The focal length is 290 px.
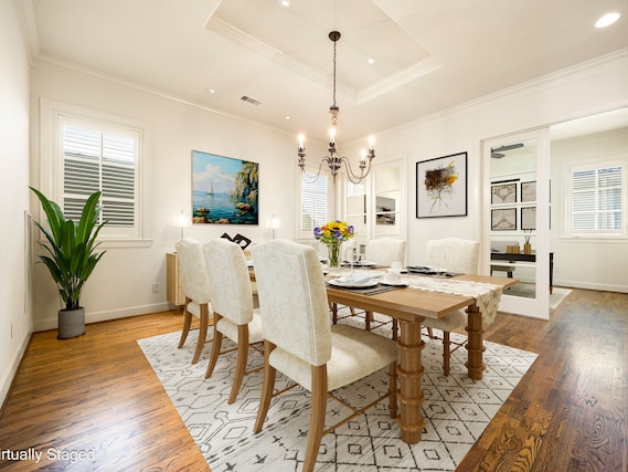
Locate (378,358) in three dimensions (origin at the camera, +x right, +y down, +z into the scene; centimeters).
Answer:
(32, 61, 140)

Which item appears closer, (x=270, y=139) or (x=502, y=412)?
(x=502, y=412)

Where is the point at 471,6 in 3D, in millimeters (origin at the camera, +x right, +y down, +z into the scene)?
(1255, -1813, 2201)

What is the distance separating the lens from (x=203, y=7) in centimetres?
234

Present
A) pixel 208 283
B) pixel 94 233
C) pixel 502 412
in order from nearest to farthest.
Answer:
pixel 502 412, pixel 208 283, pixel 94 233

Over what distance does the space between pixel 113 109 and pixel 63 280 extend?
200 centimetres

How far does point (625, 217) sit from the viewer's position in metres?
4.72

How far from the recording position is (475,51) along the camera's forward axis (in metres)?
2.76

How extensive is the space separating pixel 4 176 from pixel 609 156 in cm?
793

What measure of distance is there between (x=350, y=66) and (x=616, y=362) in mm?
3759

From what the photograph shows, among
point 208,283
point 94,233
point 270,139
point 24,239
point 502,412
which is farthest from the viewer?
point 270,139

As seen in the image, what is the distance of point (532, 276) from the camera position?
3.34 metres

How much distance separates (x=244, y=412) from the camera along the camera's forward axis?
1.67 metres

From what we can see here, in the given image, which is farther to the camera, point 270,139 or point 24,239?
point 270,139

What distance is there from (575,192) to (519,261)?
10.6ft

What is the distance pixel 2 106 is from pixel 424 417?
10.7 feet

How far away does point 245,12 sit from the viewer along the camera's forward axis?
2536mm

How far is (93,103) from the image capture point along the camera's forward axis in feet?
11.1

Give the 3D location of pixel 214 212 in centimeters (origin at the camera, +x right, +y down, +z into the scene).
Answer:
(-142, -33, 422)

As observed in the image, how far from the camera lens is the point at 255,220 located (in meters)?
4.65

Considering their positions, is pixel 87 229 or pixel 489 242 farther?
pixel 489 242

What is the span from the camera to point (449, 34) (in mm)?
2548

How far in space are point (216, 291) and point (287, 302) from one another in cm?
87
